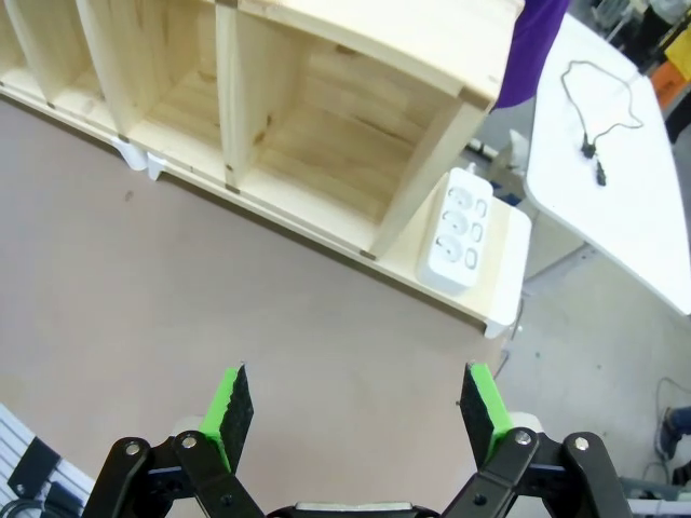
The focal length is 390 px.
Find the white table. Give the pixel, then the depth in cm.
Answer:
(626, 212), 76.4 cm

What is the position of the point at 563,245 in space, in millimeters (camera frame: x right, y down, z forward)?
(1138, -116, 1836)

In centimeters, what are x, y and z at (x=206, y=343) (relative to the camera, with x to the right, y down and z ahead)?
(-17.2, 9.4, 45.7)

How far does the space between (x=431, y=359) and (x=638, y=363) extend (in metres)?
1.969

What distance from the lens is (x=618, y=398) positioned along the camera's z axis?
158.6 cm

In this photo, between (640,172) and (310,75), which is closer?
(310,75)

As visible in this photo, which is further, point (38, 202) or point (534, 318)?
point (534, 318)

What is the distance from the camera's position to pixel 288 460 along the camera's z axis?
1.395 ft

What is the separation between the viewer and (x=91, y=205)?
48.3 cm

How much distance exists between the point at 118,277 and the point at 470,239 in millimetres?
467

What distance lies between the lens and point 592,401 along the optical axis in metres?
1.544

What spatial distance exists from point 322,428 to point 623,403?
6.320ft

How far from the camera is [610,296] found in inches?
71.12

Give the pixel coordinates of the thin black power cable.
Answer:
(591, 145)

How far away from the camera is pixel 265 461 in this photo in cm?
41.9

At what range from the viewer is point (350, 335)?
0.502 meters

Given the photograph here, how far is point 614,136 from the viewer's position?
34.79 inches

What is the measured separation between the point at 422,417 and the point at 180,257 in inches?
15.05

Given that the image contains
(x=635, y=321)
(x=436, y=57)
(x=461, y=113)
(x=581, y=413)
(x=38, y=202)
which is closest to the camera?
(x=436, y=57)
